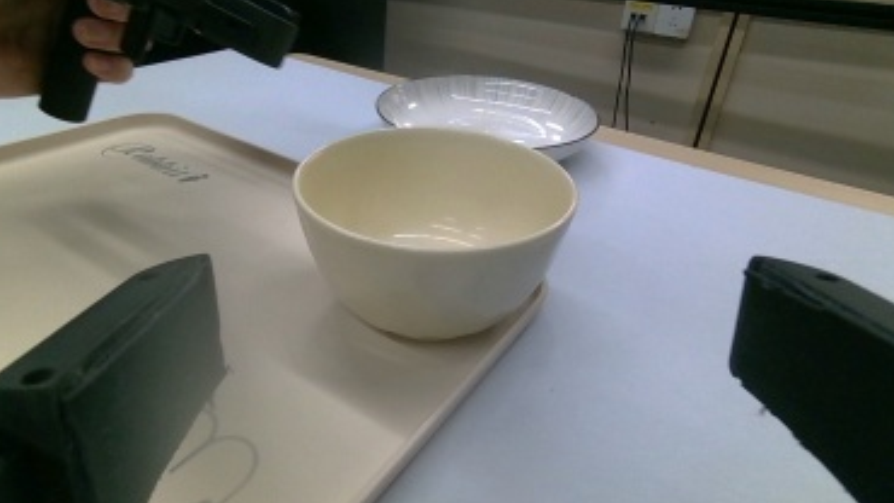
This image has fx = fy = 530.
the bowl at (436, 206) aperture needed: 10 centimetres
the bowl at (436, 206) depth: 30 centimetres
